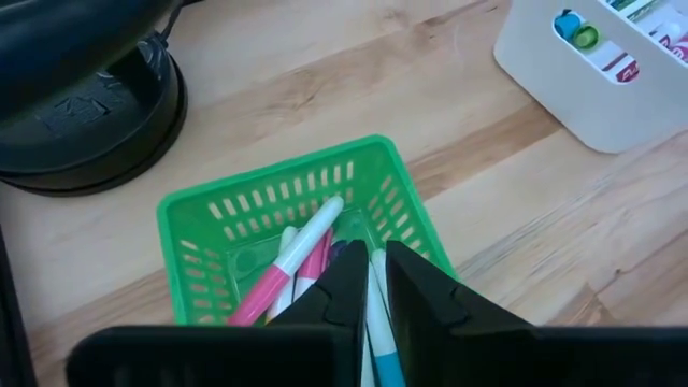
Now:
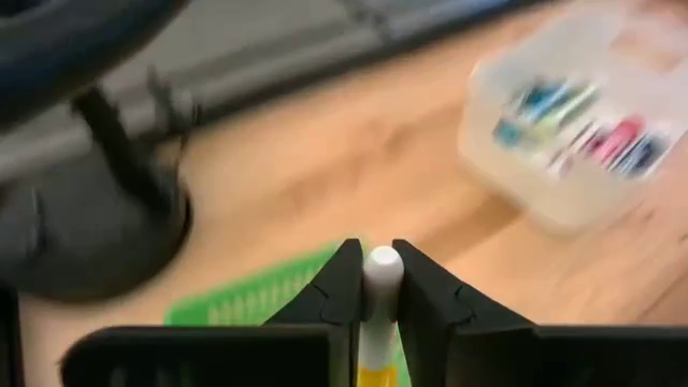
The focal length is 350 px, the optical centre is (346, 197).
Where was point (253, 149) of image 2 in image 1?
[256, 26]
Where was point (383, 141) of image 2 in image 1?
[411, 28]
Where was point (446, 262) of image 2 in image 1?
[471, 173]
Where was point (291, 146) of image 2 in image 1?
[302, 26]
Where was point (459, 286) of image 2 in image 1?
on the gripper
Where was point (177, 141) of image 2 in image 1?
[168, 13]
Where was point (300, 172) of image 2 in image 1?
[312, 58]
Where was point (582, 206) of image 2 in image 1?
[639, 121]
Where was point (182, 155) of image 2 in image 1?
[171, 26]
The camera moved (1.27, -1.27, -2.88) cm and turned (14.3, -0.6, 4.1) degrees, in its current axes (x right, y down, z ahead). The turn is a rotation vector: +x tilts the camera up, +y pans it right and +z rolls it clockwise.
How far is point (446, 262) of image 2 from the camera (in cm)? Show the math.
In image 1: (471, 173)
Lens distortion: small
With the camera's turn undone = (471, 173) rotated by (-14.3, 0.6, -4.1) degrees = (478, 252)
Parallax in x = 478 - 446 = 32 px
Pixels from centre = 478 - 346 = 132 px
Depth = (focal length · move right - pixels from centre · move ahead) / parallax = (350 · 1.27 - 132 · (-2.88)) / 32 = (444.5 - (-380.16)) / 32 = 824.66 / 32 = 25.8 cm
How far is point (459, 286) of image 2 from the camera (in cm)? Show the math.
In image 1: it moves with the camera, so can't triangulate
Depth ≈ 7.4 cm
